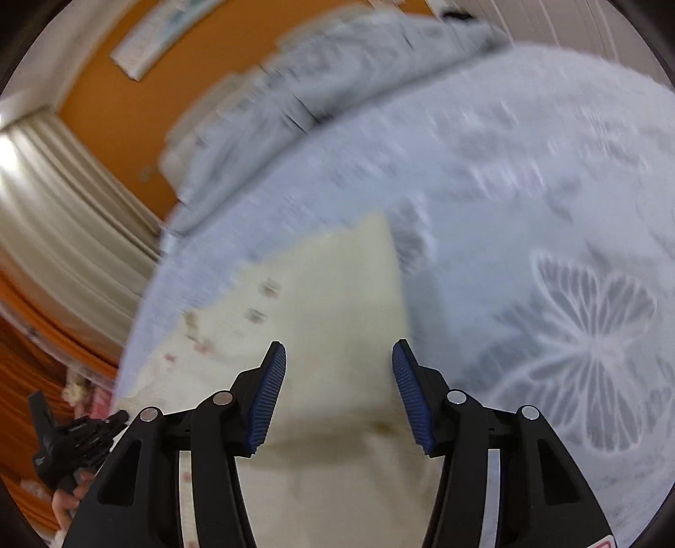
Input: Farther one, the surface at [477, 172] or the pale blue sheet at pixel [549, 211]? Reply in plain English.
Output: It's the surface at [477, 172].
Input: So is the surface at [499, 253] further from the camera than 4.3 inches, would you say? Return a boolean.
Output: True
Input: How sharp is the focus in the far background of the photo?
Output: Soft and somewhat blurry
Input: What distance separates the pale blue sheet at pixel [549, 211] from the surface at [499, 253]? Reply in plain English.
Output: Estimated: 2.7 inches.
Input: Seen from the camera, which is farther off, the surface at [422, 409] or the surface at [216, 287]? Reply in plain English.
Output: The surface at [216, 287], I'd say.
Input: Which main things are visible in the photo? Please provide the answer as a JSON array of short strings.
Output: ["bed", "patterned bed covering", "cream cloth", "curtains", "orange wall", "black gripper fingers", "hand holding a black device"]
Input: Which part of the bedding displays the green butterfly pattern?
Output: The butterfly pattern is not green; it is white and grey, and it appears on the pale bed covering at the right.
